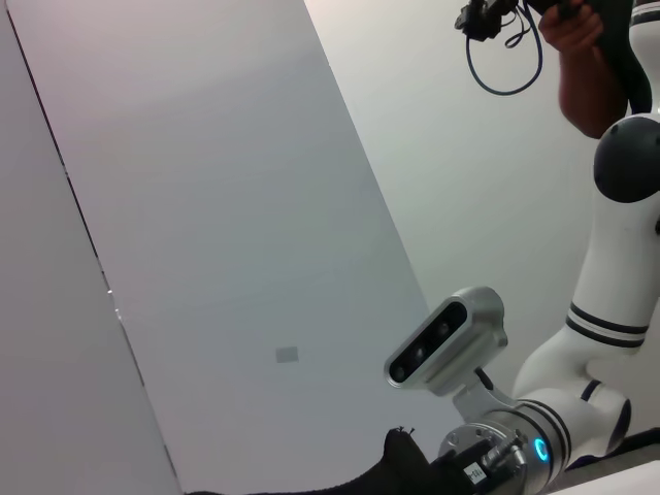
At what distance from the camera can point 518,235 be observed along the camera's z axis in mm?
1363

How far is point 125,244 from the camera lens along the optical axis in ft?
2.862

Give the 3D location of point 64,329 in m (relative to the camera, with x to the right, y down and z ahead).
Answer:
(-0.314, 0.096, 0.769)

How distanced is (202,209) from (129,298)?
15.7cm

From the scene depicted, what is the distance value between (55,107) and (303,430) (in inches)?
22.22

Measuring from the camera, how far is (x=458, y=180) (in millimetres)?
1374

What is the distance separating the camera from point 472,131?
136.9 cm

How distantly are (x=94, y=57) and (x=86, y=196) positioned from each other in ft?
0.649

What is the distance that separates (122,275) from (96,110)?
0.235 m

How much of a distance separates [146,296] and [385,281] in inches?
12.95

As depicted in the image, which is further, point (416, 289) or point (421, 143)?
point (421, 143)

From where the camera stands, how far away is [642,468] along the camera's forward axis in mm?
732

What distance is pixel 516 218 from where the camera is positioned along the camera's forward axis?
136.3 cm

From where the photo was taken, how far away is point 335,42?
139.5 cm

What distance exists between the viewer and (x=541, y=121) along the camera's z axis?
1.366 meters

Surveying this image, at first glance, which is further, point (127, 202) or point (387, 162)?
point (387, 162)

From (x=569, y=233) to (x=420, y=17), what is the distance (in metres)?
0.565

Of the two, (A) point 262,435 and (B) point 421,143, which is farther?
(B) point 421,143

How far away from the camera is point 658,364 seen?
4.386 ft

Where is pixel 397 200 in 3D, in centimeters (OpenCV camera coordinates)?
(16.4, -11.0, 138.4)

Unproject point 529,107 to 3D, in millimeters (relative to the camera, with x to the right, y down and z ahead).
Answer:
(443, -307, 1360)
